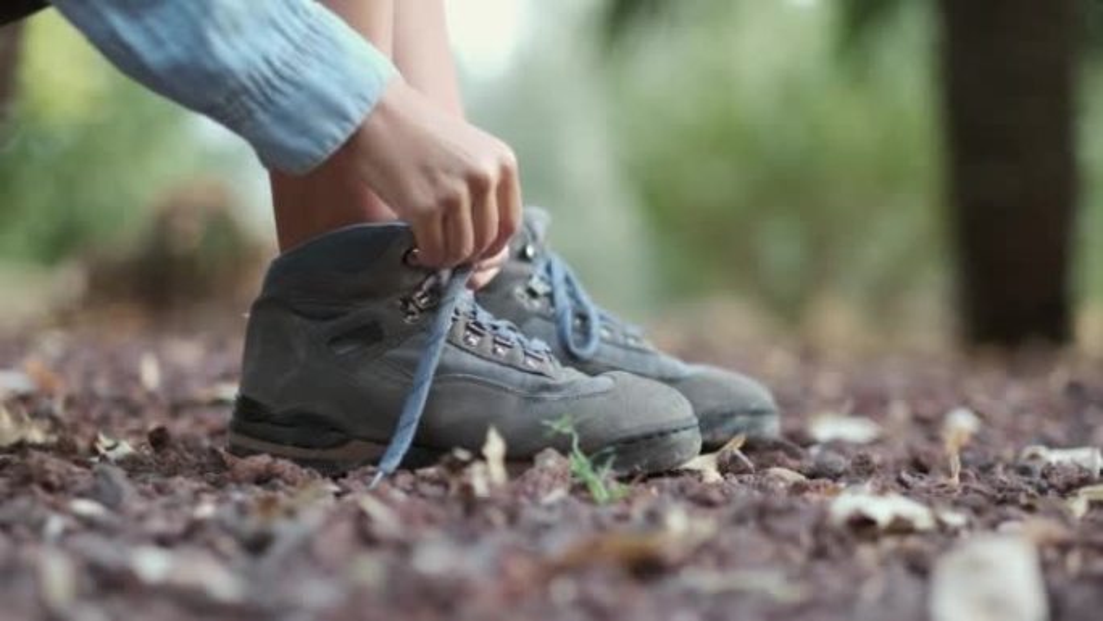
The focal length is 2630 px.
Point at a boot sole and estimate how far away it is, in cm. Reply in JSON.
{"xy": [421, 457], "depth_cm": 154.9}
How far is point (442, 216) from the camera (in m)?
1.44
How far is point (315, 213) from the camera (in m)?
1.54
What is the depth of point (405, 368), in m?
1.54
